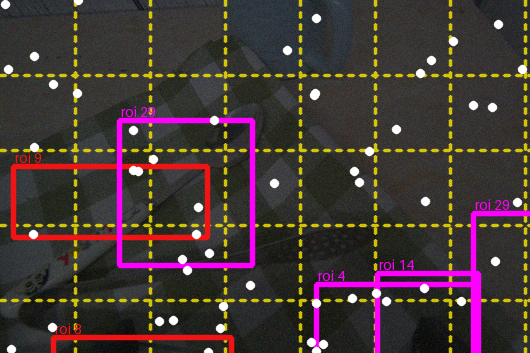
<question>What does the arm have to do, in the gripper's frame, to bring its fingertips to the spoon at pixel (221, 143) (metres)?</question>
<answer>left by 0.041, then up by 0.014, then forward by 0.113</answer>
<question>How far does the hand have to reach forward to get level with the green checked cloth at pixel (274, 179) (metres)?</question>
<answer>0.093</answer>
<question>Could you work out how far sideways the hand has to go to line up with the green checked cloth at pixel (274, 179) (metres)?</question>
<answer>left by 0.005</answer>
